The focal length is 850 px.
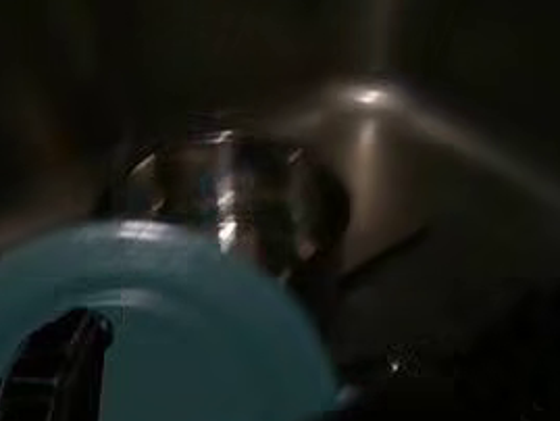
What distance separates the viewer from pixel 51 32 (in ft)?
1.659

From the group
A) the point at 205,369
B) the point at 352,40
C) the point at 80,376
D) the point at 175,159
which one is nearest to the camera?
the point at 80,376

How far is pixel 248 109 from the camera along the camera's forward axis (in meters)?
0.626

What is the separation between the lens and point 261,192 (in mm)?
524

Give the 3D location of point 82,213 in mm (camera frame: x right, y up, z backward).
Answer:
(-132, -2, -555)

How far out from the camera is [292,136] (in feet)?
2.089

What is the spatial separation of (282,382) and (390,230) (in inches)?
7.92

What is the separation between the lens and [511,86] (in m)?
0.603

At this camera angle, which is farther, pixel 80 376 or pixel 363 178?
pixel 363 178

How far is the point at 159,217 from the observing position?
0.505 m

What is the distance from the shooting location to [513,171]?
61.3cm

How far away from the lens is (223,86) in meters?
0.604

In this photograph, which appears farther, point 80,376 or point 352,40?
point 352,40

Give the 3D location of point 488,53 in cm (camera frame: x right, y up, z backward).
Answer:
(14.2, 10.8, -60.7)

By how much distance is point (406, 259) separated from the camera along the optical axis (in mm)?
564

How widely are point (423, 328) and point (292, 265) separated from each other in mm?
92

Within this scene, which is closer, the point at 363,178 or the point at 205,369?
the point at 205,369

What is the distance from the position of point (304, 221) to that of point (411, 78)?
0.635ft

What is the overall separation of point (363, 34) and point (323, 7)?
0.132 ft

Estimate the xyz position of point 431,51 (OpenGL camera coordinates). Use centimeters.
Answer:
(10.8, 11.6, -63.5)

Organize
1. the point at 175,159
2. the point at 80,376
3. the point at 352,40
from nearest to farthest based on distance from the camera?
the point at 80,376 → the point at 175,159 → the point at 352,40

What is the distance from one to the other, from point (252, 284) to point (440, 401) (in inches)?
13.03

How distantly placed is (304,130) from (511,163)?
0.148 metres
